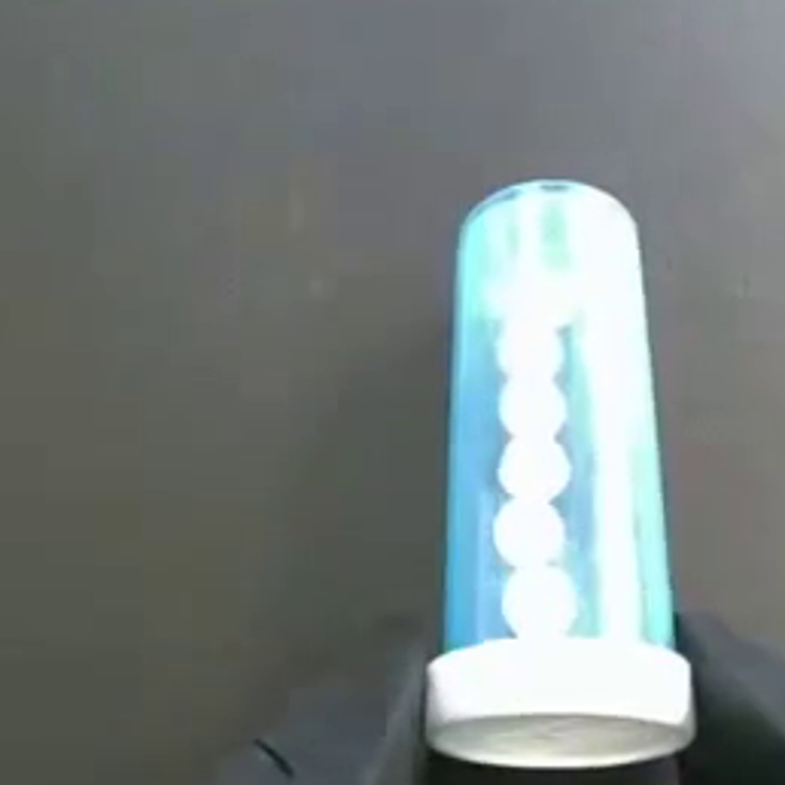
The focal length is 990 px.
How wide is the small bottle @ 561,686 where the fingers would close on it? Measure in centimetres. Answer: 2.1 centimetres.
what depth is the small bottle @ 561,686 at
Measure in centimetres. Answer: 8.6 centimetres.
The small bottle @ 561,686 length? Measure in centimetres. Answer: 6.3 centimetres.
